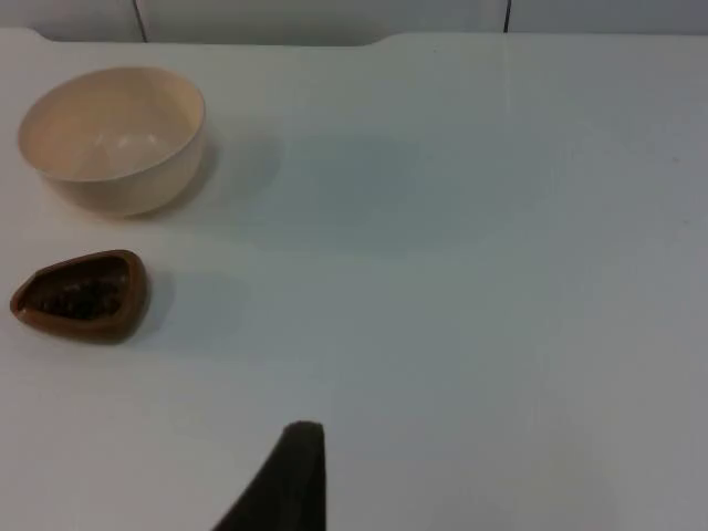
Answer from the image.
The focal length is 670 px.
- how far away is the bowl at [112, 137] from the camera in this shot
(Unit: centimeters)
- About 58.5 cm.
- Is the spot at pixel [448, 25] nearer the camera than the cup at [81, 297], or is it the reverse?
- The cup at [81, 297].
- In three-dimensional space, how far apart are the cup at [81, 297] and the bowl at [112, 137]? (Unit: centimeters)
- About 16.6 cm.
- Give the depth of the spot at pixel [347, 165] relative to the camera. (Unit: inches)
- About 22.8 in.
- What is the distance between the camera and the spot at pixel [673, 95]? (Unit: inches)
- About 24.1 in.
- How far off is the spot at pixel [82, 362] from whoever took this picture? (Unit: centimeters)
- About 46.6 cm.
